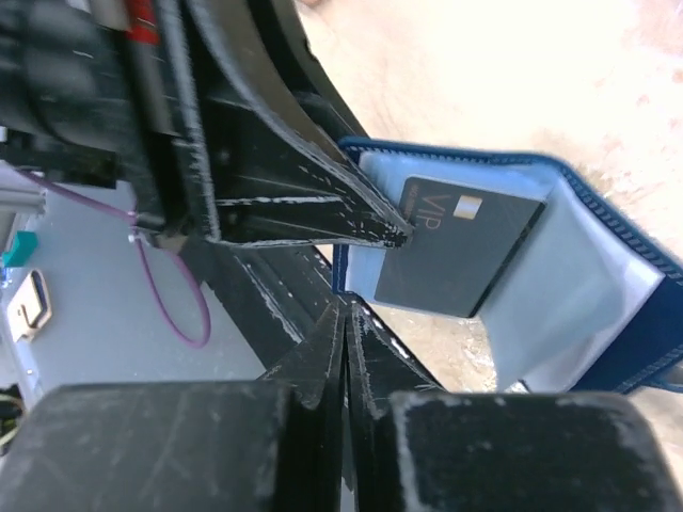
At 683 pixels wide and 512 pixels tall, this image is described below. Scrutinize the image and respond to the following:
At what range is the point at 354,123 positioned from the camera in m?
0.17

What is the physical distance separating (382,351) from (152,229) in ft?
0.32

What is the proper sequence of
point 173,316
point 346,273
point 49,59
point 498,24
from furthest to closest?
point 173,316 > point 498,24 > point 346,273 > point 49,59

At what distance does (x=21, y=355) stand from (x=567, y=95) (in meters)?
0.84

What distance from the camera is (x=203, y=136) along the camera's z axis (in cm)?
13.0

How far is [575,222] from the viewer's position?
0.485 ft

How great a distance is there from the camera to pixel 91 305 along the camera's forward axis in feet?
1.79

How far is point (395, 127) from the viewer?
29.6 centimetres

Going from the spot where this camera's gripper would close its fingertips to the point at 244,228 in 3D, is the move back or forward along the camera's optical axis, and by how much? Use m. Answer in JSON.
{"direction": "forward", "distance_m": 0.021}

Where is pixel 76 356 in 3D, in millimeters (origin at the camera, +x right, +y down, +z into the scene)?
(-375, 129, 569)

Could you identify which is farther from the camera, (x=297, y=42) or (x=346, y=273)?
(x=346, y=273)

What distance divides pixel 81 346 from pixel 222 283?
1.012 ft

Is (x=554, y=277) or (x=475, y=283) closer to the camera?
(x=554, y=277)

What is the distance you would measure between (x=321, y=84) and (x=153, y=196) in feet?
0.24

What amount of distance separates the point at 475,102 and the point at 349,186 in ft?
0.50

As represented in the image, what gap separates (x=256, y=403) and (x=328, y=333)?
77 mm

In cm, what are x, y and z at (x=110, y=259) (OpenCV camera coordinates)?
(-29.6, -0.3, 51.5)

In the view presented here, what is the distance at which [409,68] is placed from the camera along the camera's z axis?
289 mm

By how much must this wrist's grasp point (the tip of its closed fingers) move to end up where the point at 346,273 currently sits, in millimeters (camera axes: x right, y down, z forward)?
(0, -12, 64)

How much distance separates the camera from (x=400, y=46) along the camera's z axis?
0.960 ft

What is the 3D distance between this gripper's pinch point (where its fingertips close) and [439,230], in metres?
0.06

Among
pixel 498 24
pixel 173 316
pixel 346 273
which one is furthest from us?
pixel 173 316

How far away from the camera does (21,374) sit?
0.68 meters

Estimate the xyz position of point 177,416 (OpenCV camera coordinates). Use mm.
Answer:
(-13, 12, 33)

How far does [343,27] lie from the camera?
0.32 meters

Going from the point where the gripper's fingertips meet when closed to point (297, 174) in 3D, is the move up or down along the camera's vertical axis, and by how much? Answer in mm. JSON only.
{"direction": "up", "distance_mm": 50}

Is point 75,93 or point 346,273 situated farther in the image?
point 346,273
